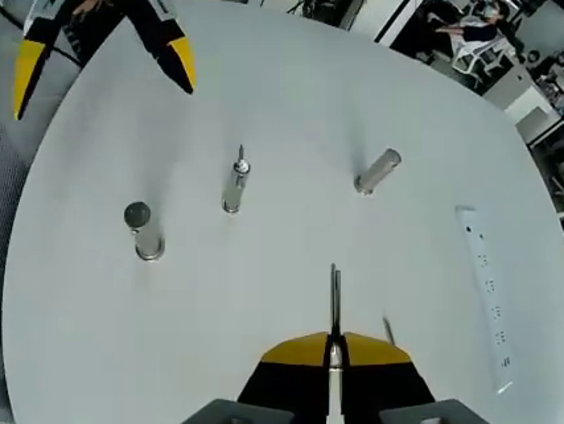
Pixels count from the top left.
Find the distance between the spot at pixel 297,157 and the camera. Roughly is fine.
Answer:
32 cm
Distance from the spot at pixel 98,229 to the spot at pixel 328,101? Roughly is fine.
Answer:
34 cm
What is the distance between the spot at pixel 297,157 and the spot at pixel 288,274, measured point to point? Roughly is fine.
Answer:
14 cm
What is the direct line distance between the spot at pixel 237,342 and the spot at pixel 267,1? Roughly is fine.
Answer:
224 cm
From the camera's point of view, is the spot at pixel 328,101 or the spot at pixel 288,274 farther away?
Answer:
the spot at pixel 328,101
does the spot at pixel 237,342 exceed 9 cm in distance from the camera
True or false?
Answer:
true
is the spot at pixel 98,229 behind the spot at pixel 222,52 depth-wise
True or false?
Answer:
false
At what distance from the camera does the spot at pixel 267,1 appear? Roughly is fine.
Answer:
168 cm
